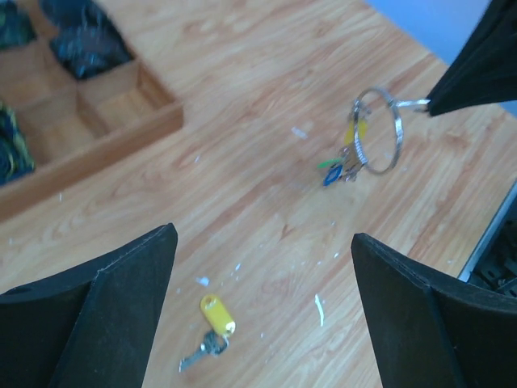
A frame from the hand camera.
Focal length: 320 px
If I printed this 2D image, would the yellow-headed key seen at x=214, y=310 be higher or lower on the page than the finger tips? Lower.
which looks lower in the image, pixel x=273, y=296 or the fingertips Pixel x=273, y=296.
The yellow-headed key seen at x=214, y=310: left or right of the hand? Left.
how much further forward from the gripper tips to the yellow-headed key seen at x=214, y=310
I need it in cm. 4.1 cm.
